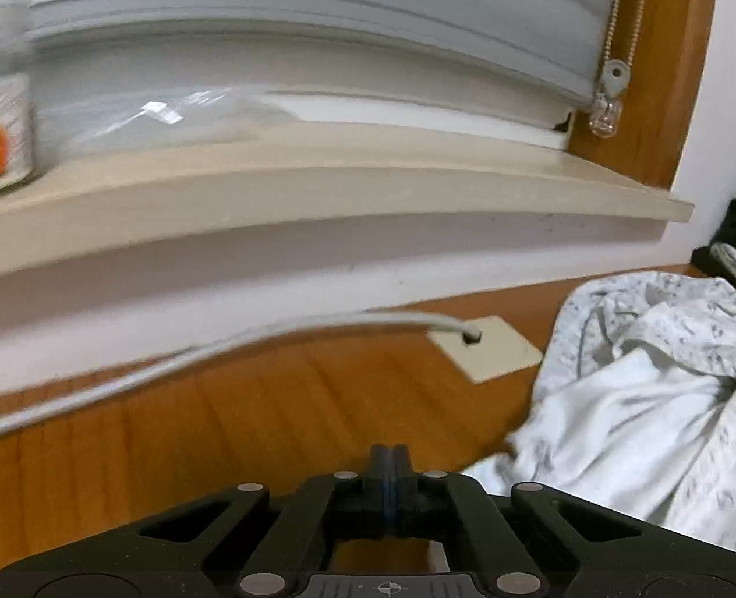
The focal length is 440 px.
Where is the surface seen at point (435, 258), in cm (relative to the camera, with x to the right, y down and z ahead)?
(4.6, -2.9, 30.1)

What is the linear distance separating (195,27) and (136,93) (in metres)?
0.05

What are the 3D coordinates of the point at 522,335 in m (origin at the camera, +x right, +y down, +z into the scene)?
(0.109, 0.024, 0.297)

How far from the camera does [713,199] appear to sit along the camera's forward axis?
20.87 inches

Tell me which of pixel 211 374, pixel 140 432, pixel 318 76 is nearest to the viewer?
pixel 140 432

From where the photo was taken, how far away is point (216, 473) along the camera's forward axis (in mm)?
166

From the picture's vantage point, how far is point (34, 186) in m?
0.14

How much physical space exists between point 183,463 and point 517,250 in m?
0.29

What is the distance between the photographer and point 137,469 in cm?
15.9

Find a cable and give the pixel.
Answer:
(205, 348)

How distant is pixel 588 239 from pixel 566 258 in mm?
36

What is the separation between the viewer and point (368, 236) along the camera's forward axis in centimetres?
26.5

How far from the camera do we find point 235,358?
23.2cm

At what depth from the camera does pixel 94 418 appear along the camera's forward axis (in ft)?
0.58

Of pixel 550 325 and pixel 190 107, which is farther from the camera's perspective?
pixel 550 325

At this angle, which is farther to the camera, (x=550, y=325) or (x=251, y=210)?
(x=550, y=325)

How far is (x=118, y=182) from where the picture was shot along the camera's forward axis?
141mm

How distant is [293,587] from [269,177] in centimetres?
15.3
